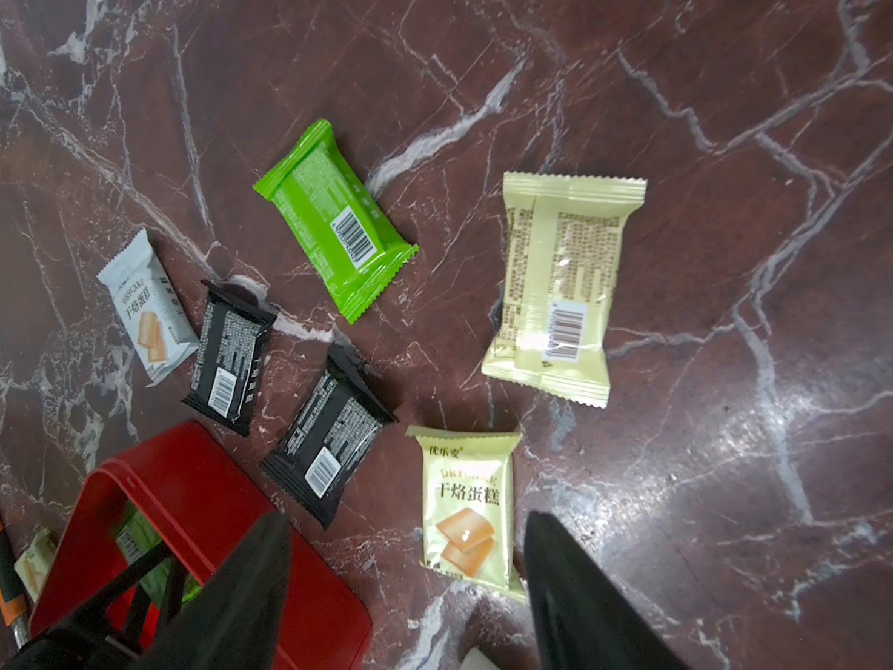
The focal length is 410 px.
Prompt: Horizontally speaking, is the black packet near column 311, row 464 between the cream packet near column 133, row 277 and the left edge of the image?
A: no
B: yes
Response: A

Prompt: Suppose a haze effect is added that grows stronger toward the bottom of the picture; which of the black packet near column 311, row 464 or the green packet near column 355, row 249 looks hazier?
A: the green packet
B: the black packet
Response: B

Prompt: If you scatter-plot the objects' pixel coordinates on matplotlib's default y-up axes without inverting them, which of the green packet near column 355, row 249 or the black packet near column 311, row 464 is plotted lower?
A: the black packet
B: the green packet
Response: B

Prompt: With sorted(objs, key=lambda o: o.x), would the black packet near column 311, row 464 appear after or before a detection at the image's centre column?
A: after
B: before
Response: B

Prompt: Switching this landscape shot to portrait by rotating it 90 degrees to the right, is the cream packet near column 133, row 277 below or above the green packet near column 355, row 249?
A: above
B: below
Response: A

